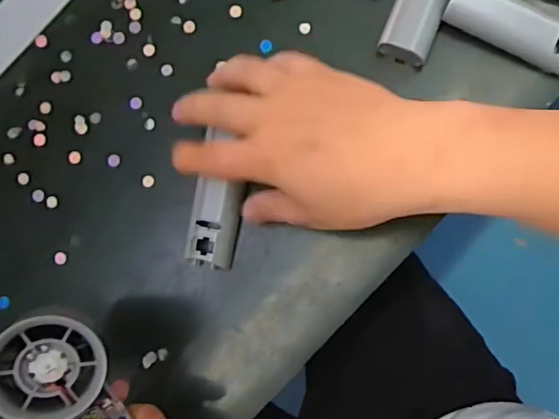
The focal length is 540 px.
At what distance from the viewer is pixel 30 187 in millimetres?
412

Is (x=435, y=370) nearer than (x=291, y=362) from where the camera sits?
No

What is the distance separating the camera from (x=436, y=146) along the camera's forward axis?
27.2 centimetres

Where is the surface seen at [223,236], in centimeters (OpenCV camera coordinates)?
(-3.7, 1.9, 37.3)

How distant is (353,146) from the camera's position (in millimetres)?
275

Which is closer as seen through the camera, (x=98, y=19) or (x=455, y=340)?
(x=98, y=19)

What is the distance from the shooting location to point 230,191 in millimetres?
373

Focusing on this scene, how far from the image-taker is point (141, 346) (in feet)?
1.270

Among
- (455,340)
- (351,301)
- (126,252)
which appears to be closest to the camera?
(351,301)

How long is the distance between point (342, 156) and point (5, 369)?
0.203m

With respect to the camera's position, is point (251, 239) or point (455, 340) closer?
point (251, 239)

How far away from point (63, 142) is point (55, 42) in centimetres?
7.3

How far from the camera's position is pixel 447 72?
373 mm

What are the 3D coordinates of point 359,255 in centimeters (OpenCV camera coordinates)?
(5.4, 3.2, 36.1)

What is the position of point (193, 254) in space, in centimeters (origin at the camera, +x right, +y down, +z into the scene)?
(-5.7, 3.1, 37.1)

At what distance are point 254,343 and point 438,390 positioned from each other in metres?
0.322

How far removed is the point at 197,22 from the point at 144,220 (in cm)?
14.6

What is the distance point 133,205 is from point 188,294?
0.246 ft

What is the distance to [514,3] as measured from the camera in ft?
1.118

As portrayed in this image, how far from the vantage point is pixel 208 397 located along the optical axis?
0.379 metres

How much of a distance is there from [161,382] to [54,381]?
9.8 cm

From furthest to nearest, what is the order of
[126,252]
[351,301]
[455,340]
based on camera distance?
[455,340]
[126,252]
[351,301]

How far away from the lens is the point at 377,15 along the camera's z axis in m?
0.376
